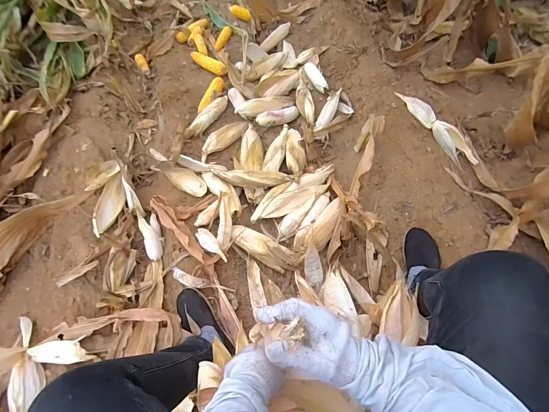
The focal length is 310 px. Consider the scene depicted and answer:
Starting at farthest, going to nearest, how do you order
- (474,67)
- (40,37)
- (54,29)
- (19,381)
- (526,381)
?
(40,37), (54,29), (474,67), (19,381), (526,381)

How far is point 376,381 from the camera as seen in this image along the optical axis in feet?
1.229

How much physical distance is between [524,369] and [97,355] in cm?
97.3

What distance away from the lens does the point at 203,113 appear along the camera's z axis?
125.4 cm

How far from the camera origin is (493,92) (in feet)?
4.079

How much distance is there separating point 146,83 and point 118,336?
45.17 inches

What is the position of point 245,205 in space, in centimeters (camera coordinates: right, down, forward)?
(-10.3, -0.2, 108.7)

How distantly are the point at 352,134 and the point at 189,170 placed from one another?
0.626m

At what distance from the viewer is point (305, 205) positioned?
100.1 centimetres

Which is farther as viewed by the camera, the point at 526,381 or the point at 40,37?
the point at 40,37

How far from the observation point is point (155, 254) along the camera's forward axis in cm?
103.2

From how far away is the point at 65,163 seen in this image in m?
1.233

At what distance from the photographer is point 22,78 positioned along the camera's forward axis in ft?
4.609

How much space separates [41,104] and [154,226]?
0.817 m

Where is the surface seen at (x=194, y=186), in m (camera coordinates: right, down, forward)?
(-0.289, -0.068, 1.116)

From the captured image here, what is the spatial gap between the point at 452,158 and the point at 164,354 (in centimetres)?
102.2

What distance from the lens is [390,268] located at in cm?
81.1

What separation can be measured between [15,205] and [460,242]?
5.021ft

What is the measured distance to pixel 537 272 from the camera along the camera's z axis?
409mm

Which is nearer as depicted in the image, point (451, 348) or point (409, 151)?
point (451, 348)

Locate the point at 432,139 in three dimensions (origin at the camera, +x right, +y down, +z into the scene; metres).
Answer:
(0.540, -0.227, 1.059)

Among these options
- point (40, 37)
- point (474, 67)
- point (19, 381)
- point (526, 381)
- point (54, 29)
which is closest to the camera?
point (526, 381)
